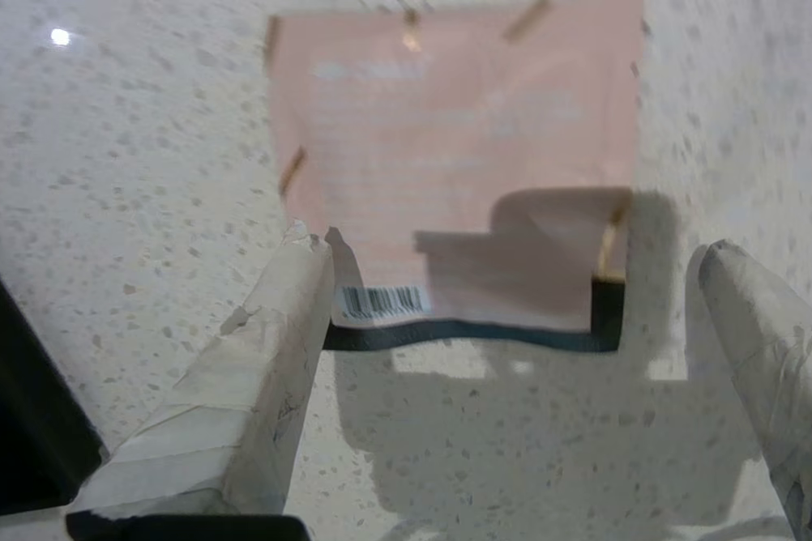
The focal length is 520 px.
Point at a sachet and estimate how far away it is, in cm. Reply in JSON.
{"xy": [459, 162], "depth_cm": 12.3}
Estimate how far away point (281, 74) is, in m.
0.12
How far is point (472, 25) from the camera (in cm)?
11.5
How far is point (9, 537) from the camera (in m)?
0.19
